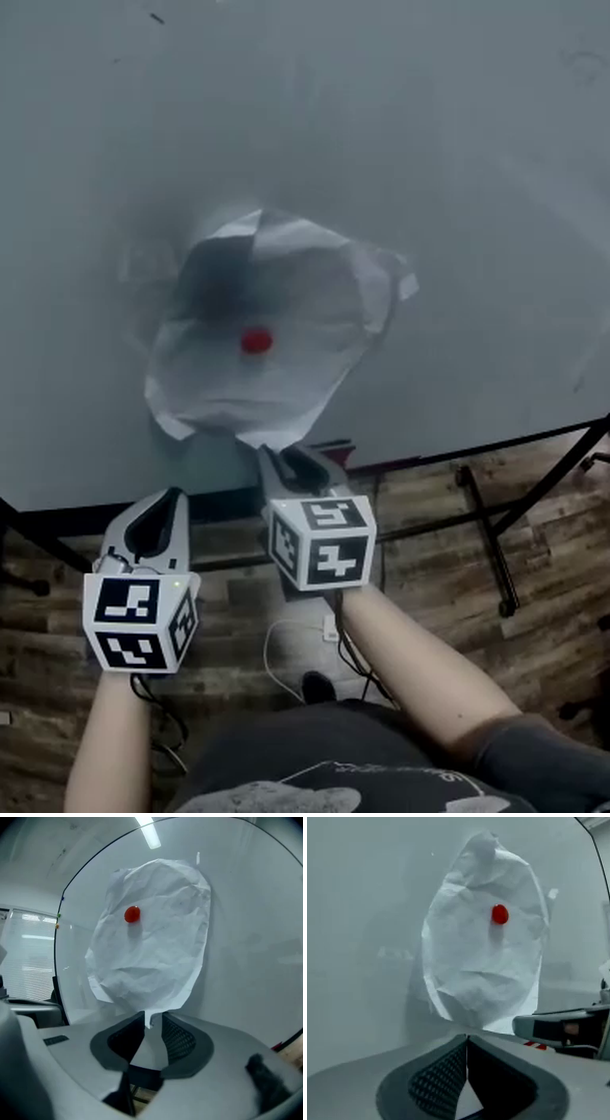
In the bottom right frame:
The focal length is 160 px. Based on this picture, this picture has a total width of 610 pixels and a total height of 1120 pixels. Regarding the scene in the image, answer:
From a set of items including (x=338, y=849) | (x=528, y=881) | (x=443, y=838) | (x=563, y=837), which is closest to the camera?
(x=338, y=849)

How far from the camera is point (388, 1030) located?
165 mm

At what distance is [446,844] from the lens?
18.5cm

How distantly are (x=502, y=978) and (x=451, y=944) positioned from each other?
0.091m

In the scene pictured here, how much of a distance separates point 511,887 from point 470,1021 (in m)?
0.218

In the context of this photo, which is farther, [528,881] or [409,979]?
[528,881]

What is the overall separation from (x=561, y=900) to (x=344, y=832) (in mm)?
418

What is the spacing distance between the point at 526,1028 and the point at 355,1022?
0.194 meters

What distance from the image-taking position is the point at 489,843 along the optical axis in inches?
8.31

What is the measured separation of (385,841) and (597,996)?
654 mm

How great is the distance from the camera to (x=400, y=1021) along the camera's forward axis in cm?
17.0

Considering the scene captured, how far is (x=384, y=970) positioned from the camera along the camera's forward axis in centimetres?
16.2

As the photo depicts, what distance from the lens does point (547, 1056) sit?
0.235ft

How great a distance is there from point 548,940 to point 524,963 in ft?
0.287

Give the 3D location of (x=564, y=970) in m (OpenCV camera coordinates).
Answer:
(0.232, 0.007, 0.303)

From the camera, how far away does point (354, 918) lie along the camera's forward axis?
0.147m

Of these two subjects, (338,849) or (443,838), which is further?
(443,838)

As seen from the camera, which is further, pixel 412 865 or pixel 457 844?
pixel 457 844

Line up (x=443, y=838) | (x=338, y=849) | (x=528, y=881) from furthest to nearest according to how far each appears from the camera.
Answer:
(x=528, y=881)
(x=443, y=838)
(x=338, y=849)

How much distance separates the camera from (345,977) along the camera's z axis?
0.146 m

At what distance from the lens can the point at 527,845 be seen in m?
0.255

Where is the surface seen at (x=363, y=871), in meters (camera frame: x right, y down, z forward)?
(-0.110, -0.109, 0.146)

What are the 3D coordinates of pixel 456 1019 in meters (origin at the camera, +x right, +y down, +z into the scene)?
(-0.003, 0.065, 0.196)
